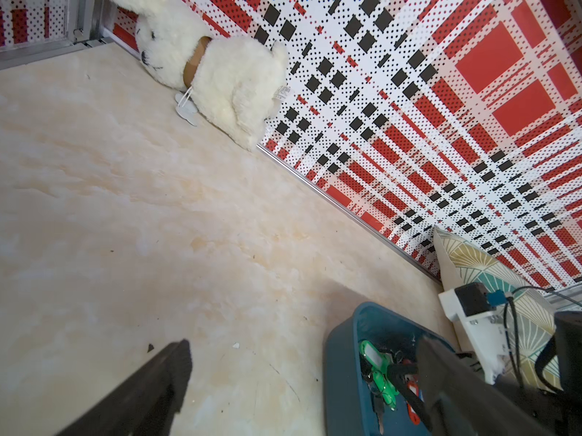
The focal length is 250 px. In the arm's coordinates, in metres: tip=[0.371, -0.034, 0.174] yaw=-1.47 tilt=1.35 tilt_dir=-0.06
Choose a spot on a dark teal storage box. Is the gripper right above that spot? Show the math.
Dark teal storage box: at (377, 324)
Going straight down, the gripper lands at: (169, 424)
Error right in the image ≈ 0.220 m
Error up in the image ≈ 0.117 m
Image right, in the arm's axes = (cos(yaw), sin(yaw)) = (cos(-1.47), sin(-1.47)) = (0.101, -0.995)
Image up, in the arm's axes = (-sin(yaw), cos(yaw)) = (0.995, 0.101)
Move = error right × image right + error up × image up = 0.220 × (0.101, -0.995) + 0.117 × (0.995, 0.101) = (0.139, -0.207) m
Goal = tip + move = (0.371, -0.034) + (0.139, -0.207) = (0.510, -0.241) m
Length of the move = √(0.139² + (-0.207)²) = 0.249 m
Lined up (within 0.02 m)? 0.249 ≥ 0.02, so no
